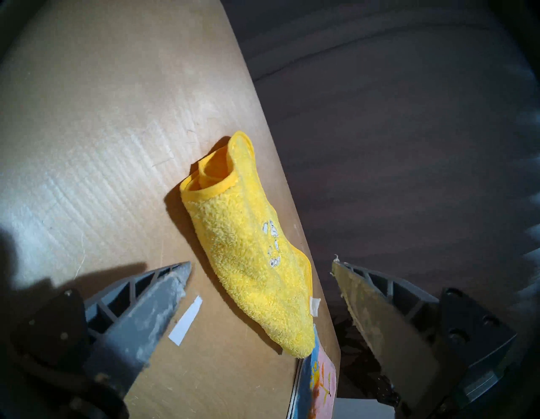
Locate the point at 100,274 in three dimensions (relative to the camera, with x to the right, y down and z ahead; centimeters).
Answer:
(-10.4, 4.1, 11.4)

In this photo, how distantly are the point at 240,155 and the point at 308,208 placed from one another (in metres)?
0.896

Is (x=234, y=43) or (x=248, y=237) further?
(x=234, y=43)

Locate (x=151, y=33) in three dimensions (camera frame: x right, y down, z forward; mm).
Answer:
(-115, -176, 169)

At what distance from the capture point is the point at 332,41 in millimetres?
708

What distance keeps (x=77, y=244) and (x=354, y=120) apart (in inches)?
38.09

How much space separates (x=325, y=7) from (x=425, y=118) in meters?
0.595

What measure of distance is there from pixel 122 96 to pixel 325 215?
1.052m

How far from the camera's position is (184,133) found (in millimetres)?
200

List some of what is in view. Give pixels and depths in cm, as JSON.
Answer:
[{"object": "yellow towel", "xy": [251, 251], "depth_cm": 19.2}]

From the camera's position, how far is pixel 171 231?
0.559 feet

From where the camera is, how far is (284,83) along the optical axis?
840mm

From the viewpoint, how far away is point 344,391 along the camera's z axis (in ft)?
3.565

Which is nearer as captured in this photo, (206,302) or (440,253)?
(206,302)

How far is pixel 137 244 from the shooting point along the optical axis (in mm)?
141

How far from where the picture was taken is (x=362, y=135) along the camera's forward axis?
85.9 cm

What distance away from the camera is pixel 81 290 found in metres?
0.101

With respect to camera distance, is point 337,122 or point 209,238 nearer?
point 209,238
